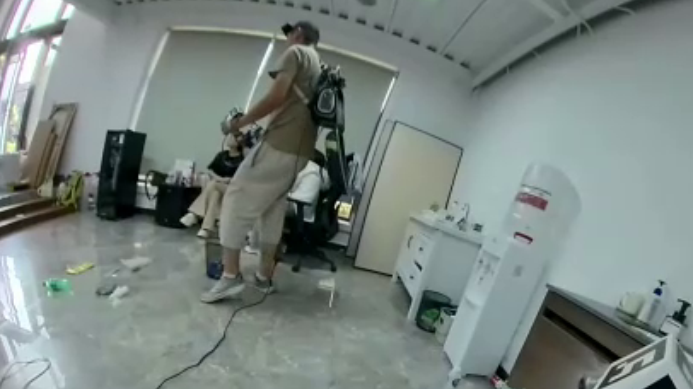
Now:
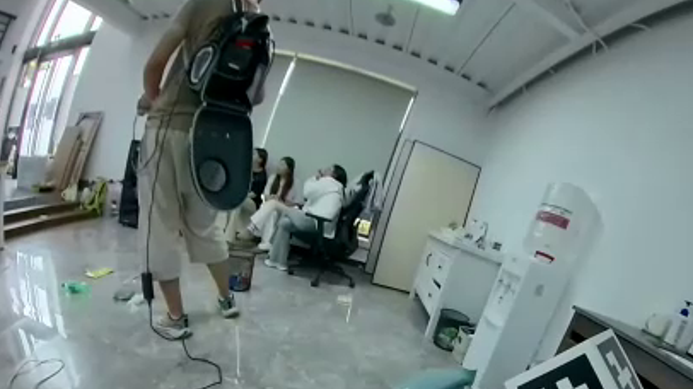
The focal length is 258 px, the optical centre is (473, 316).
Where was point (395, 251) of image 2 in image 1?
[376, 234]
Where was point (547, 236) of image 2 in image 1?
[526, 217]
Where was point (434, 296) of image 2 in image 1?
[416, 278]
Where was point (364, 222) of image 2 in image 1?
[344, 205]
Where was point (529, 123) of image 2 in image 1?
[512, 104]
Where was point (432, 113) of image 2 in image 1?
[414, 93]
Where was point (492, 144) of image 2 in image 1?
[474, 124]
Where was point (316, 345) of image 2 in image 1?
[299, 329]
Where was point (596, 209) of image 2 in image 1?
[575, 190]
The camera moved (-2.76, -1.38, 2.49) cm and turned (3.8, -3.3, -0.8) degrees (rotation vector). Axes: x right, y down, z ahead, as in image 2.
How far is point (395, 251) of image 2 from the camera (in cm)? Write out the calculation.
In image 1: (376, 234)
Lens distortion: small
Corrected for the turn = (376, 234) rotated by (-3.8, 3.3, 0.8) degrees = (395, 253)
Disparity in y = 253 − 251 = 2 px, too small to triangulate
Estimated depth ≈ 297.4 cm
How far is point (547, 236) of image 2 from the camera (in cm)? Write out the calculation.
In image 1: (526, 217)
Lens distortion: small
Corrected for the turn = (526, 217) rotated by (-3.8, 3.3, 0.8) degrees = (542, 236)
Disparity in x = 542 − 547 = -5 px, too small to triangulate
Estimated depth ≈ 135.8 cm
